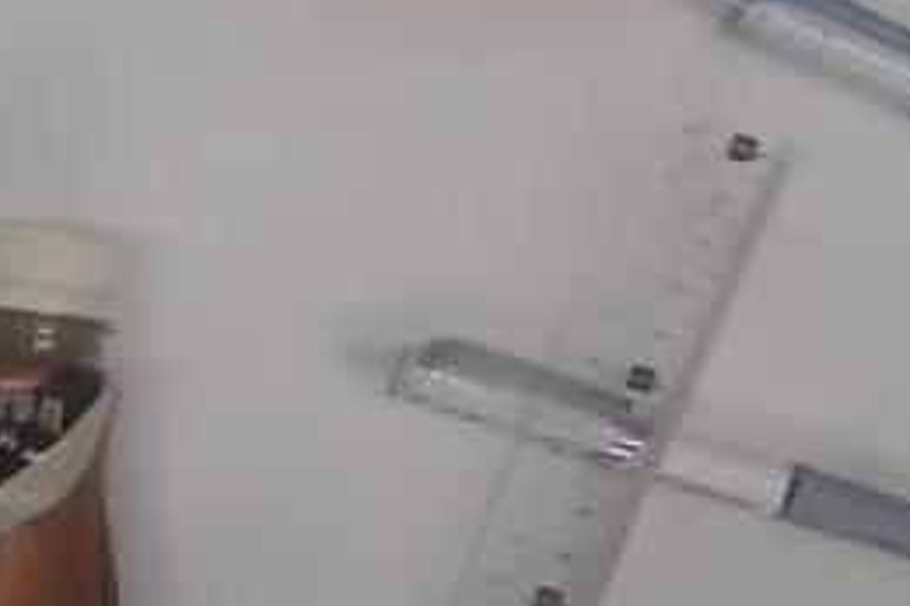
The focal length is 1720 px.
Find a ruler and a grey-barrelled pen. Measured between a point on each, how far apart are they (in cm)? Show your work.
Ruler: at (638, 341), depth ≈ 35.8 cm
Grey-barrelled pen: at (453, 376), depth ≈ 36.0 cm
Gap across the image ≈ 3.9 cm
Depth gap = 36.0 − 35.8 = 0.2 cm
Distance = √(gap across the image² + depth gap²) = √(3.9² + 0.2²) = 3.9 cm
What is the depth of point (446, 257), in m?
0.366
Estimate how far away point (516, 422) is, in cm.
36.1
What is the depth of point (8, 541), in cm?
32.5
